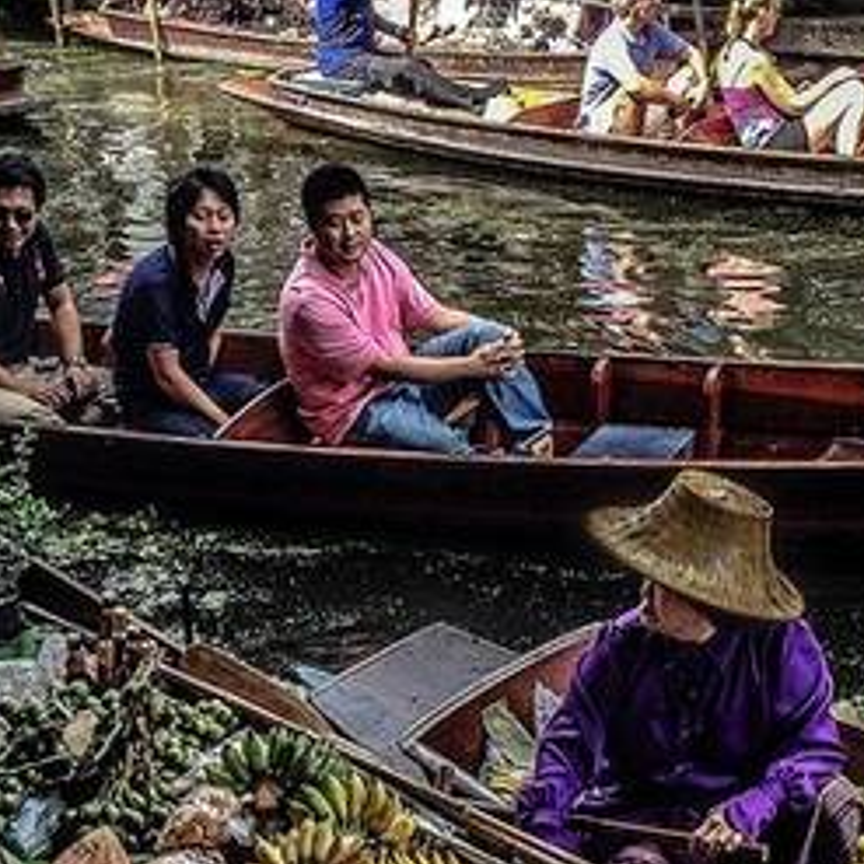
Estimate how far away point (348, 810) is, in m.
4.848
